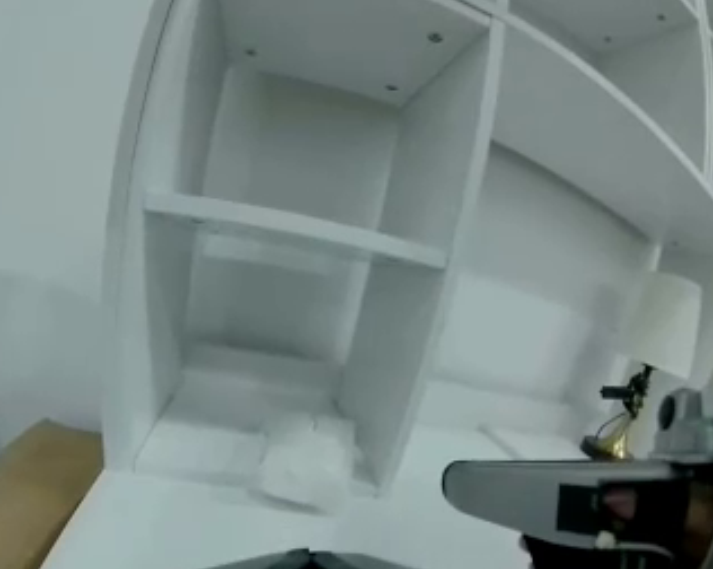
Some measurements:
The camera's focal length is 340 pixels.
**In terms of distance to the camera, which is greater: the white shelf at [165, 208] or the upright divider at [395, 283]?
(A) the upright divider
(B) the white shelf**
A

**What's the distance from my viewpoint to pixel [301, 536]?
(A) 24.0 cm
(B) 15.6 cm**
A

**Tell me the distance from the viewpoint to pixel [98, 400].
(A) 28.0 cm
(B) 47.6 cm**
B

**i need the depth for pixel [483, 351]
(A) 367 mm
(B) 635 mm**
B

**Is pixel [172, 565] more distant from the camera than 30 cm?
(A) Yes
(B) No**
B

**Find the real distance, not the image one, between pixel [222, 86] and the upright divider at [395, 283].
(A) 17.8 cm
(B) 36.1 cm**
B

